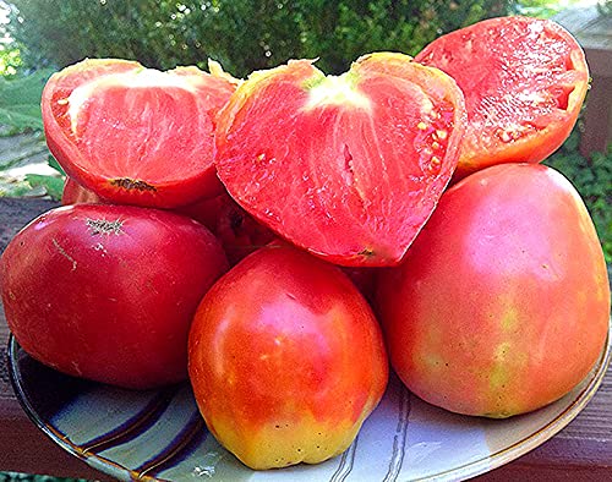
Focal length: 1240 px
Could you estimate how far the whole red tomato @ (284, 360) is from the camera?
494mm
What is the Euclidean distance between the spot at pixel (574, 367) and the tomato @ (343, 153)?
134mm
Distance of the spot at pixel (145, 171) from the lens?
548mm
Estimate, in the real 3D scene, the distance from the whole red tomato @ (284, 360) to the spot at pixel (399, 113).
117mm
